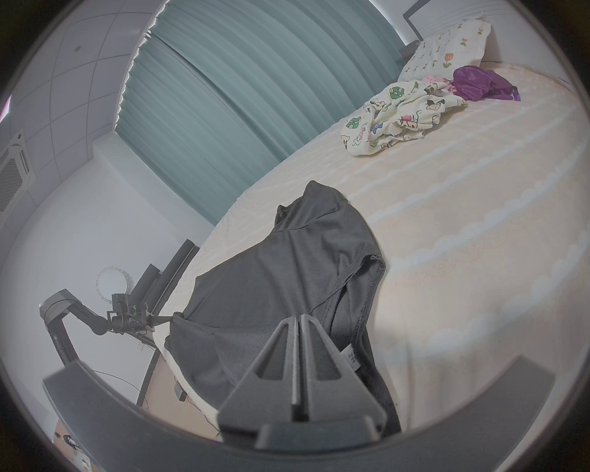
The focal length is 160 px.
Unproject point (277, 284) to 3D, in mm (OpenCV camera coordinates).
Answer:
(-25, 71, 229)

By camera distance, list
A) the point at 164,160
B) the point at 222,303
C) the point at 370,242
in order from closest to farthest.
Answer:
the point at 370,242 → the point at 222,303 → the point at 164,160

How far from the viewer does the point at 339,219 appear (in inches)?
8.77

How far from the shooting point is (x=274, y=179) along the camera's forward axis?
34.51 inches

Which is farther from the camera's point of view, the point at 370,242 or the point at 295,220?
the point at 295,220

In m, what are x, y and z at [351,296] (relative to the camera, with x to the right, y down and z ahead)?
(0.053, 0.056, 0.139)

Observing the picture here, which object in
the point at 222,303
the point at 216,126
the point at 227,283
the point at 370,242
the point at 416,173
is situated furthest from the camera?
the point at 216,126

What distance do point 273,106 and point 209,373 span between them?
68.97 inches

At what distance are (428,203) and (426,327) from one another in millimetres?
134

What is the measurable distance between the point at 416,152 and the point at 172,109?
2.325 meters

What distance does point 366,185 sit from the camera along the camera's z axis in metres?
0.251

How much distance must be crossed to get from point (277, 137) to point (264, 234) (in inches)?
55.46

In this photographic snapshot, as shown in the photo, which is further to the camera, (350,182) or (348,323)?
(350,182)

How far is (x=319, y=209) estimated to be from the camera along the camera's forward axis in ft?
0.967

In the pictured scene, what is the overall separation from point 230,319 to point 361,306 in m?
0.223

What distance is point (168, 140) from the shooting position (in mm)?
1513

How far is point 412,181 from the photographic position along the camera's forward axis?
183 mm

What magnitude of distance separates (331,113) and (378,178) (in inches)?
55.05

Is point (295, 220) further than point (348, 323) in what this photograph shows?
Yes

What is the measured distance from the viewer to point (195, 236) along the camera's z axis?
7.473 feet

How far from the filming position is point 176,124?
4.479 feet

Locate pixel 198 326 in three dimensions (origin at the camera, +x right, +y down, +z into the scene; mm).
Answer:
(-211, 198, 289)

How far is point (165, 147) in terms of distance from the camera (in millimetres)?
1578
